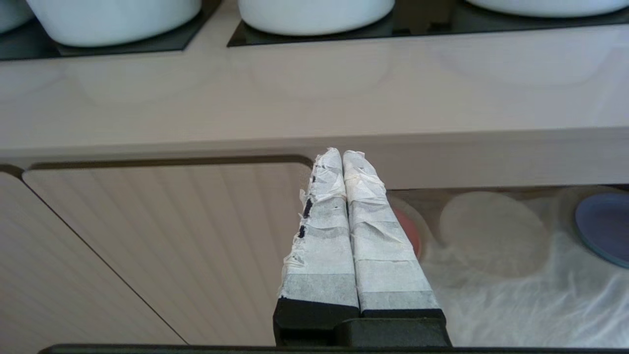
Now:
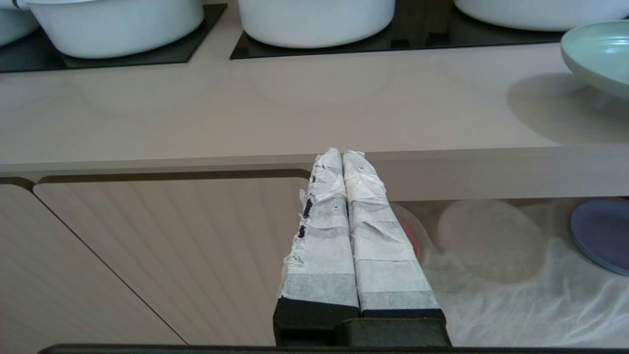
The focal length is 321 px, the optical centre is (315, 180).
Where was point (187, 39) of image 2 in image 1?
[185, 27]
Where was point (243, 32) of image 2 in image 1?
[241, 21]
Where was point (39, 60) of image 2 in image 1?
[33, 49]
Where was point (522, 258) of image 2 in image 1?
[526, 252]
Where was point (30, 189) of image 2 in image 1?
[20, 177]
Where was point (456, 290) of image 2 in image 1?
[459, 285]
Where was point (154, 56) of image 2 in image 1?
[149, 44]
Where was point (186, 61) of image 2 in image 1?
[183, 48]
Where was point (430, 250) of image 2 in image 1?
[432, 245]
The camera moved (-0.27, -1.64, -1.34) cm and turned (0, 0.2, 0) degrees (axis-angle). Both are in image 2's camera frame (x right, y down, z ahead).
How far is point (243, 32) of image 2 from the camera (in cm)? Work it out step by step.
Match in image 1: (241, 21)
Lens distortion: small
With the camera's turn undone = (241, 21) rotated by (0, -0.2, 0) degrees = (240, 21)
Parallax in y = 21 - 32 = -11 px
Pixels from centre = 21 - 180 = -159 px
Depth = (focal length * move down - pixels from centre * move ahead) / parallax = (321 * (-1.64) - (-159) * (-1.34)) / (-11) = (-526.44 - 213.06) / (-11) = -739.5 / (-11) = 67.2 cm
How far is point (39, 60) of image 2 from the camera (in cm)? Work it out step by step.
Match in image 1: (33, 49)
Lens distortion: small
With the camera's turn undone = (33, 49) rotated by (0, -0.2, 0) degrees = (31, 49)
Parallax in y = 49 - 60 = -11 px
Pixels from centre = 49 - 180 = -131 px
Depth = (focal length * move down - pixels from centre * move ahead) / parallax = (321 * (-1.64) - (-131) * (-1.34)) / (-11) = (-526.44 - 175.54) / (-11) = -701.98 / (-11) = 63.8 cm
